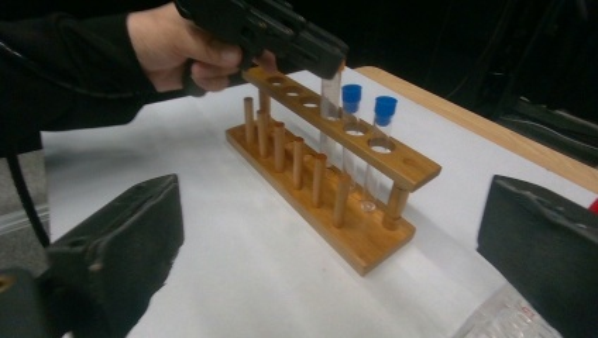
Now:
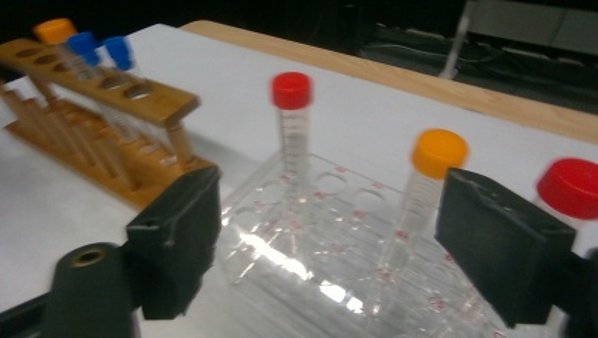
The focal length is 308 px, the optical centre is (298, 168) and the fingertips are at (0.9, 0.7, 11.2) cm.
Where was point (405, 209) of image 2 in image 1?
out of view
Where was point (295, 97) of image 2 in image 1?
out of view
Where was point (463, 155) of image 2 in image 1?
out of view
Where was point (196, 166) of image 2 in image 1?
[399, 226]
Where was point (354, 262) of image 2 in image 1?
out of view
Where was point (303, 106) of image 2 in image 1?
out of view
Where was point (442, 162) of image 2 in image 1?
out of view
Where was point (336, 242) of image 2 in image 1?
out of view
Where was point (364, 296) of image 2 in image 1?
out of view
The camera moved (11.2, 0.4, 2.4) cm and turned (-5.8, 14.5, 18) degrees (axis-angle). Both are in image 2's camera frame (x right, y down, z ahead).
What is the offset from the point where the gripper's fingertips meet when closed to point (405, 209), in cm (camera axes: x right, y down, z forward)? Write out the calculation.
In image 1: out of view, so can't triangulate
Estimated depth ≈ 15.0 cm
Right of the camera = (x - centre x) × depth / focal length = (405 - 298) × 15.0 / 308 = 5.2 cm
Down from the camera = (y - centre y) × depth / focal length = (209 - 168) × 15.0 / 308 = 2.0 cm
From the fingertips = (right, down, depth) - fingertips = (5.2, 2.0, 15.0) - (0.9, 0.7, 11.2) = (4.3, 1.3, 3.8) cm
Between the fingers? no
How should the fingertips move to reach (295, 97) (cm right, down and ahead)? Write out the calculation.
In image 1: out of view, so can't triangulate
Estimated depth ≈ 14.7 cm
Right of the camera = (x - centre x) × depth / focal length = (295 - 298) × 14.7 / 308 = -0.1 cm
Down from the camera = (y - centre y) × depth / focal length = (97 - 168) × 14.7 / 308 = -3.4 cm
From the fingertips = (right, down, depth) - fingertips = (-0.1, -3.4, 14.7) - (0.9, 0.7, 11.2) = (-1.0, -4.1, 3.5) cm
Between the fingers? no
